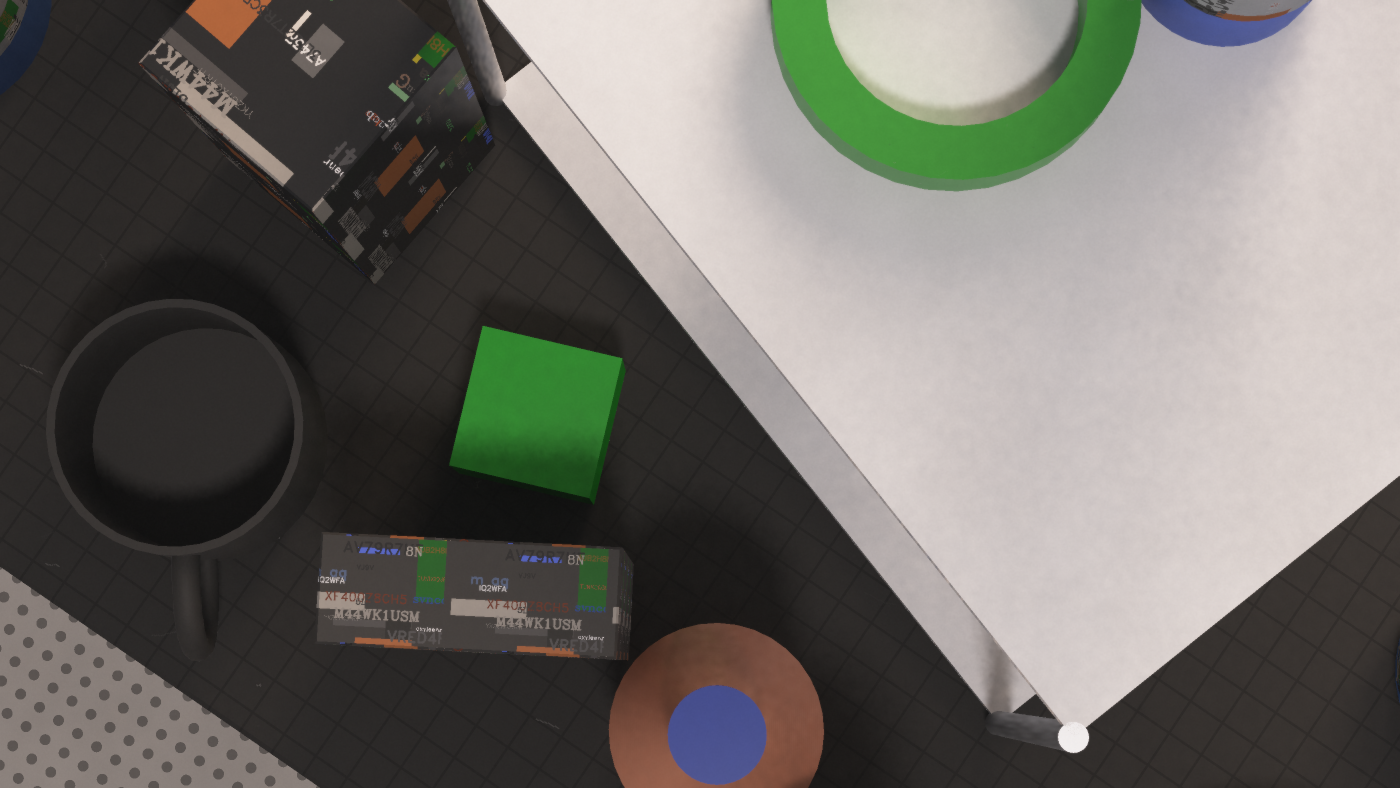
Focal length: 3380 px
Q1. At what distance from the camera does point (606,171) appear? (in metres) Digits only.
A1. 1.25

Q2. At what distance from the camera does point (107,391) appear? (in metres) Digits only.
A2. 1.25

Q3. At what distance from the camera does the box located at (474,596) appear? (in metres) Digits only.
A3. 1.07

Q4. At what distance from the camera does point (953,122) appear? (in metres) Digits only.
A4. 1.00

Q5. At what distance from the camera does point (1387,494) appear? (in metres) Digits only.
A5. 1.25

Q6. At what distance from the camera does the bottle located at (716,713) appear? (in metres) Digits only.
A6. 1.02

